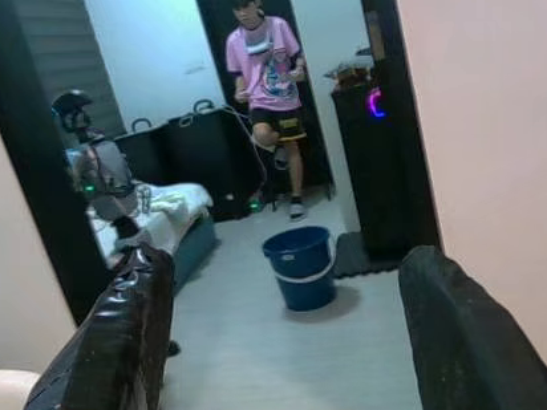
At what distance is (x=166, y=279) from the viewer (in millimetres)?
99

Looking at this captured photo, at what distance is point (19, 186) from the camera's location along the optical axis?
1059 mm

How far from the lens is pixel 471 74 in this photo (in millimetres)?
870

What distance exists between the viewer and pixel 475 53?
865 millimetres

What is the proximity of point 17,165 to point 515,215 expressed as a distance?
918mm

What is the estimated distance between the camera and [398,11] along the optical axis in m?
0.880

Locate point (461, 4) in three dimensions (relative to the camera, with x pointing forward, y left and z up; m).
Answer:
(0.855, -0.287, 0.309)

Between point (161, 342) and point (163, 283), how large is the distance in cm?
1.1

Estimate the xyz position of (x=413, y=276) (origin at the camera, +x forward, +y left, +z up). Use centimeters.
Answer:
(10.1, -2.5, -1.3)

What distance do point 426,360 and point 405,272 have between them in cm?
2.0

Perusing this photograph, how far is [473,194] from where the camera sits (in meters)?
0.909

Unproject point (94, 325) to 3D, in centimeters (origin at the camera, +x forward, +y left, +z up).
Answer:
(7.5, 2.6, -1.7)

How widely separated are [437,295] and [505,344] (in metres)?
0.016

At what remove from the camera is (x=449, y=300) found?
8.5 cm

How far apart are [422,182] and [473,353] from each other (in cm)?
87.6

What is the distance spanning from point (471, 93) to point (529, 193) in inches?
7.28

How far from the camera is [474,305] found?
8.1 centimetres

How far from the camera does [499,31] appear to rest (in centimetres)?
85.5
